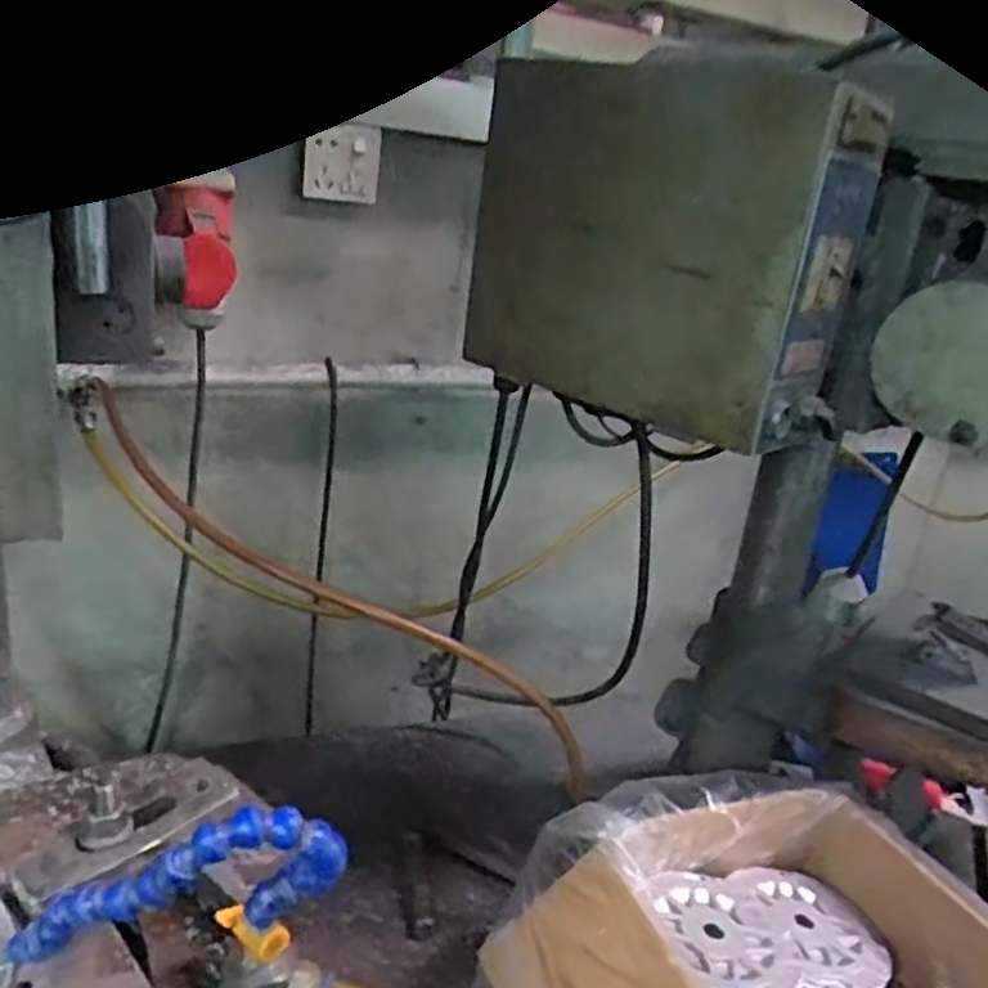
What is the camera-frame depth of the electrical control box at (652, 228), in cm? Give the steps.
Opposite edges: (474, 247), (862, 247)
Real span across the view: about 31.3 cm
Span in the image = 862 - 474 = 388 px
Focal length: about 880 px
Depth = focal length * real span / span in the image = 880 * 31.3 / 388 = 71.0 cm
